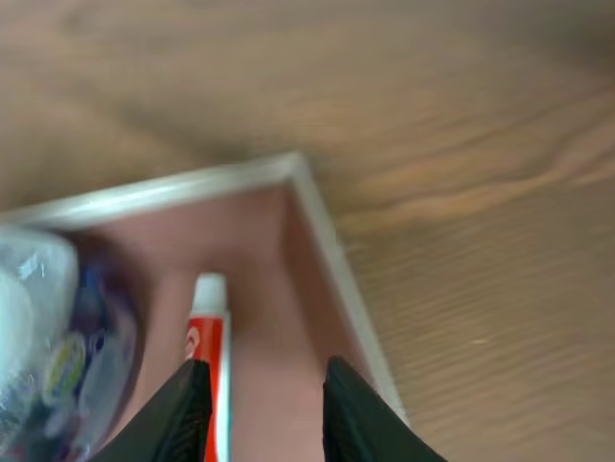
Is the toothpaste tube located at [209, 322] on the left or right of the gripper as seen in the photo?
Easy: left.
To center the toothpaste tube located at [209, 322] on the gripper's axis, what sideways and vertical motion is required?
Move the gripper 23 millimeters left and 58 millimeters down.
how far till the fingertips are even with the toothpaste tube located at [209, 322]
About 93 millimeters along the axis.
